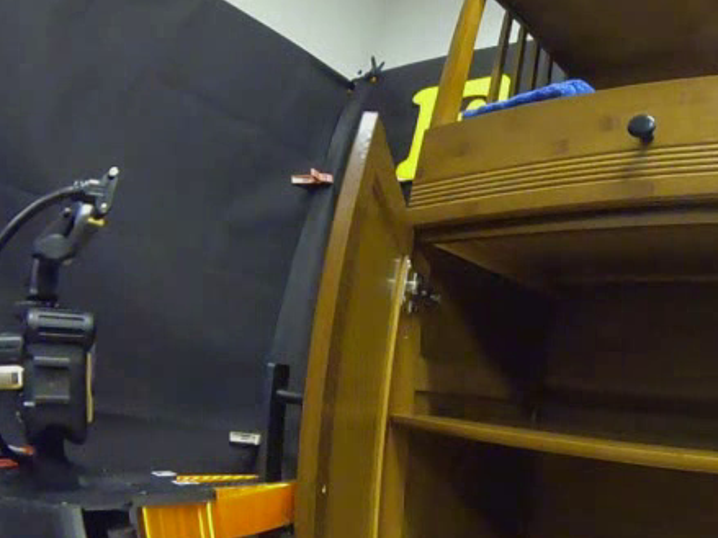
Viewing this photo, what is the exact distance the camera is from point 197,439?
3.298 ft

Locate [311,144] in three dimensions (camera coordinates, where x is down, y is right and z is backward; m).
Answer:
(-0.363, -0.137, -1.332)

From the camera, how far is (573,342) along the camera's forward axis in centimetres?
73.2

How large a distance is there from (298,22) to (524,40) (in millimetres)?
1245

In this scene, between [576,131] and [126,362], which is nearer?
[576,131]

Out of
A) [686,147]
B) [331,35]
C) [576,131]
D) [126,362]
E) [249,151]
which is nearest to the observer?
[686,147]

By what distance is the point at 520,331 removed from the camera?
0.710 m

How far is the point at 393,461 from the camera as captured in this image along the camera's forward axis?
0.516 meters

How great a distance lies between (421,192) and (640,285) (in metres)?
0.371

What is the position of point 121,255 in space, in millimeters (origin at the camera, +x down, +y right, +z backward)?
(-46, -472, -960)

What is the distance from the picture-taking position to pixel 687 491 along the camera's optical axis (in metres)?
0.552

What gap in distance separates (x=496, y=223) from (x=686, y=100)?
231mm

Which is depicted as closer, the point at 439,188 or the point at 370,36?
the point at 439,188

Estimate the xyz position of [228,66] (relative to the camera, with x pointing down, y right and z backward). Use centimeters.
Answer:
(-55.1, -34.6, -116.1)

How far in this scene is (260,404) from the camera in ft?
3.680

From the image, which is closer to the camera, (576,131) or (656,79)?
(576,131)

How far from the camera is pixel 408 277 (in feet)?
1.860

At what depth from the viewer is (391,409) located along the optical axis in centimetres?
52.5

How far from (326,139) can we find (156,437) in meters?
0.907

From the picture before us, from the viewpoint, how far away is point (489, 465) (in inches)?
25.68

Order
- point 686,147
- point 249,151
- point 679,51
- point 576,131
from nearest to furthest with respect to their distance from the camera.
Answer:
point 686,147 < point 576,131 < point 679,51 < point 249,151

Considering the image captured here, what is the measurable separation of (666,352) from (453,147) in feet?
1.408

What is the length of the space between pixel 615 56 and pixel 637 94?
0.551 m
